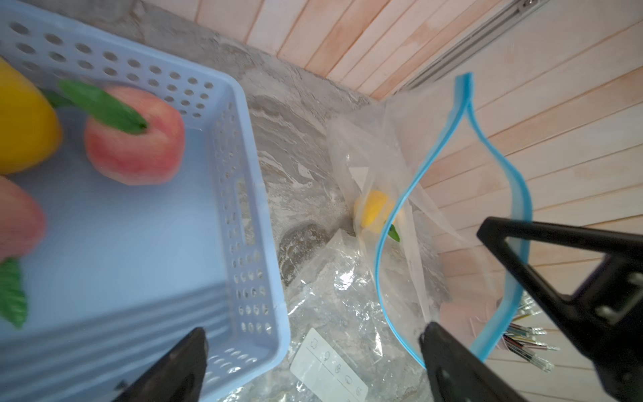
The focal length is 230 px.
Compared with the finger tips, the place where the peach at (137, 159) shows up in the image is higher.
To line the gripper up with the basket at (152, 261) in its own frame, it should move 151 millimetres left and 50 millimetres down.
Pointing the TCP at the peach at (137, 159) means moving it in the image up.
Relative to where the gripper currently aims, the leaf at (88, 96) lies 159 millimetres left and 81 millimetres up.
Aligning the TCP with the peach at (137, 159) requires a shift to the left.
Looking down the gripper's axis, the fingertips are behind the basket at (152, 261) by 102 millimetres.
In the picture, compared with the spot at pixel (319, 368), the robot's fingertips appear higher.
